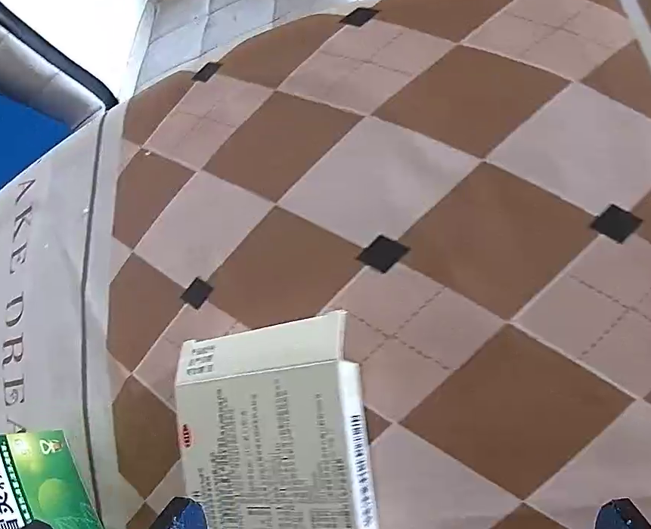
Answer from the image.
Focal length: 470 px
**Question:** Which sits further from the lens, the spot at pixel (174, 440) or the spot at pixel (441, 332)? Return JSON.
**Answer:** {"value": "spot at pixel (174, 440)"}

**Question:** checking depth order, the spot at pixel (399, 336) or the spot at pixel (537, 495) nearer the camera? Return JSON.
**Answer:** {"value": "spot at pixel (537, 495)"}

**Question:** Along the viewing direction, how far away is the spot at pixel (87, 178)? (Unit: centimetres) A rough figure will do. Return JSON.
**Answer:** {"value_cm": 28}

